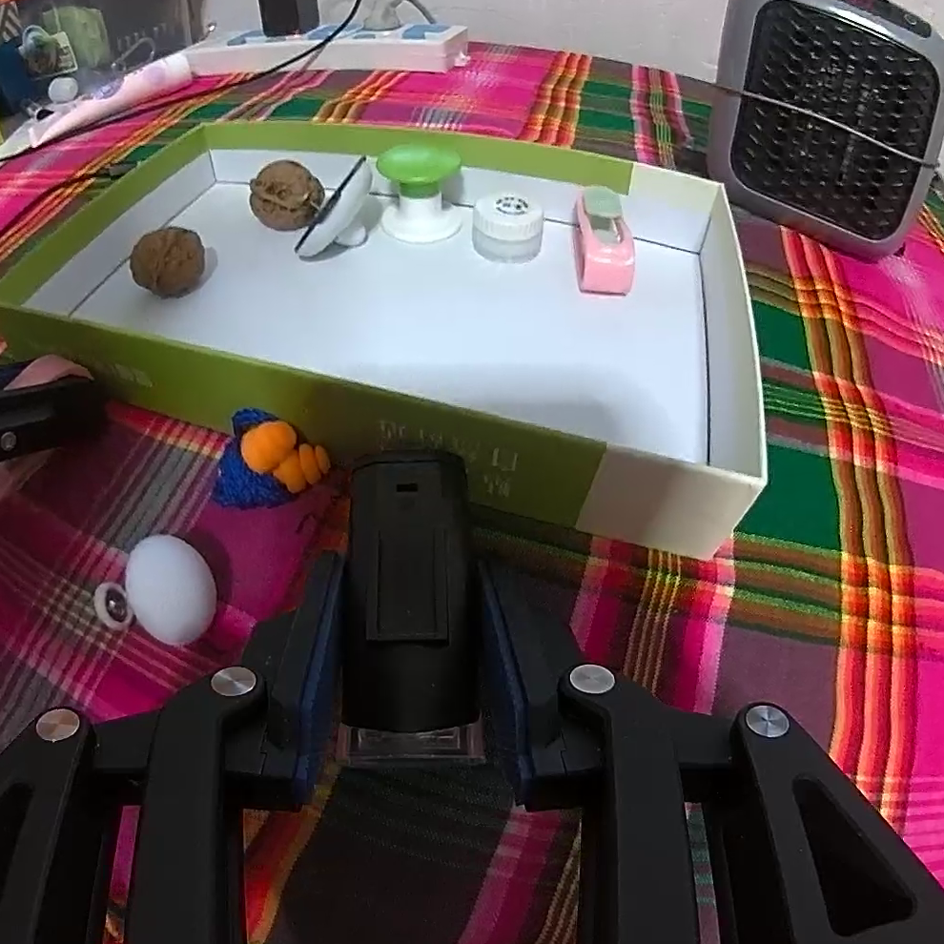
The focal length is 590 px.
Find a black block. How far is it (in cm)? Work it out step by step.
Location: (408, 573)
Endpoints: (347, 590), (474, 593)
Size in the image = sqrt((474 - 347)**2 + (593 - 590)**2) = 127 px
Actual size ~ 2.4 cm
Distance from the camera = focal length * actual size / size in the image = 590 * 2.4 / 127 = 11.1 cm
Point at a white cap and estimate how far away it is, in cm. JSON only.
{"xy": [508, 221], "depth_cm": 20.2}
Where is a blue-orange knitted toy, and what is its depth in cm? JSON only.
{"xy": [271, 461], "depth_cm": 13.9}
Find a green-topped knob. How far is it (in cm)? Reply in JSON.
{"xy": [418, 191], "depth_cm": 21.0}
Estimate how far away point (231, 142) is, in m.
0.254
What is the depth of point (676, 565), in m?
0.132
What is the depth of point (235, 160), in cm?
26.0
